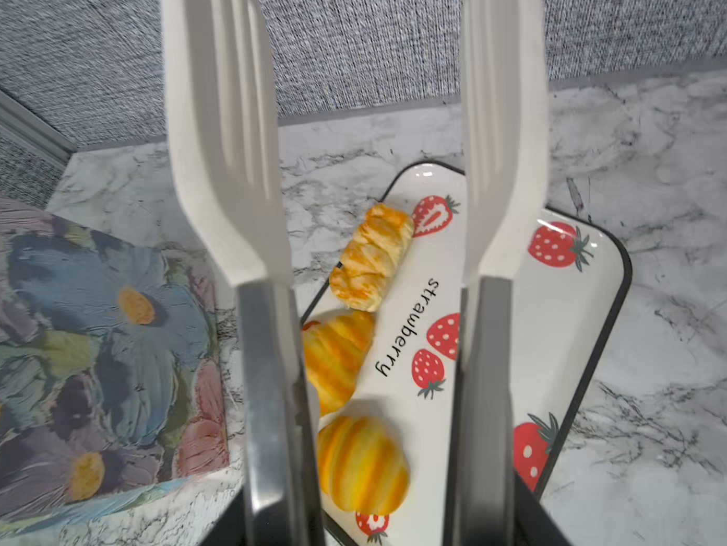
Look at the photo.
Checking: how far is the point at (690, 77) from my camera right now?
374mm
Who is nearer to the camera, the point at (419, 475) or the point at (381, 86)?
the point at (419, 475)
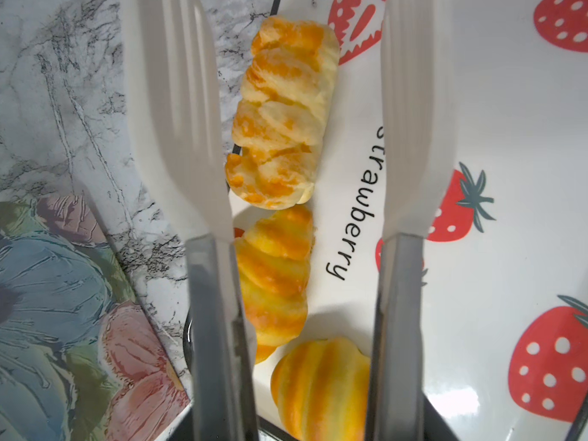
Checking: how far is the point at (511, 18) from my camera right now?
165mm
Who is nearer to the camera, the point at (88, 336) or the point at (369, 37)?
the point at (369, 37)
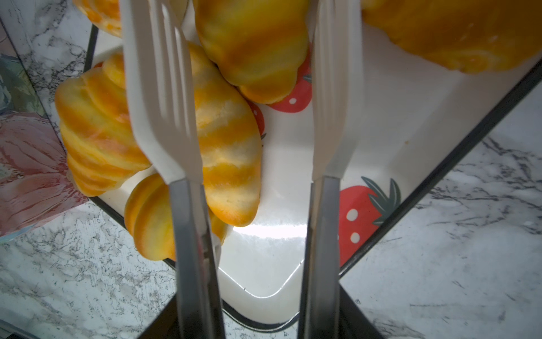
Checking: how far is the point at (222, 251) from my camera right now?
185mm
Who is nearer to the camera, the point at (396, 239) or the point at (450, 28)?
the point at (450, 28)
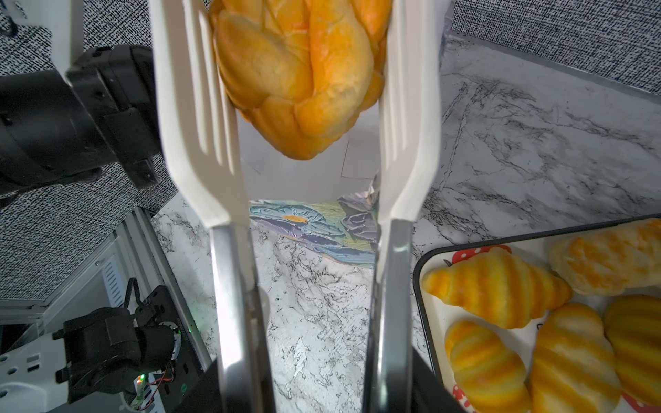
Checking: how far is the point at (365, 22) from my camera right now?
80mm
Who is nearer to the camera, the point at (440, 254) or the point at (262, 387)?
the point at (262, 387)
